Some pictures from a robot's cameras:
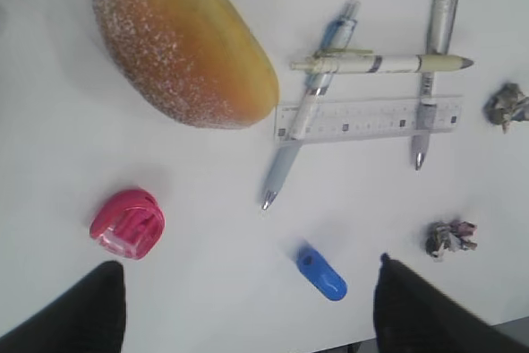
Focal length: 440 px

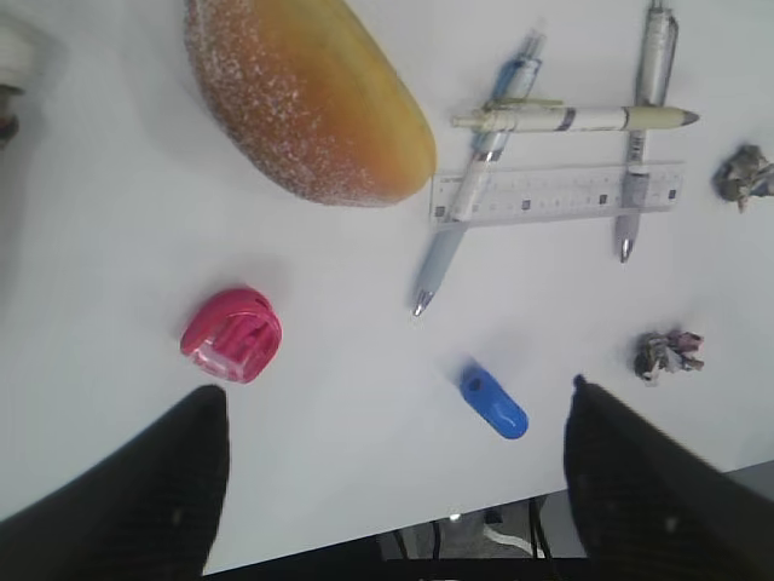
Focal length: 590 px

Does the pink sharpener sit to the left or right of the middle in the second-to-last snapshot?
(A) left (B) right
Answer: (A)
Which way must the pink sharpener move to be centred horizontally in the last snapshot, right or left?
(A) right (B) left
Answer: (A)
